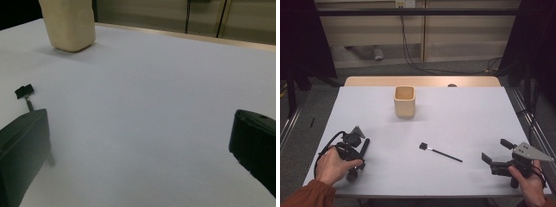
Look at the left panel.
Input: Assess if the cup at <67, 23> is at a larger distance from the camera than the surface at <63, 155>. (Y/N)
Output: Y
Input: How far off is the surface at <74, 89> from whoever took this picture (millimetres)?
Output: about 269 millimetres
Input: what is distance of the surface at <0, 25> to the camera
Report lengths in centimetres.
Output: about 73.3 centimetres
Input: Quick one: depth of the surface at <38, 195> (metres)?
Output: about 0.144 metres
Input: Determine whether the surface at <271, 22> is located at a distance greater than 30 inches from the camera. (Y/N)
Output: Y
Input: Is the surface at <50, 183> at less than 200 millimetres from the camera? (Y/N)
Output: Y
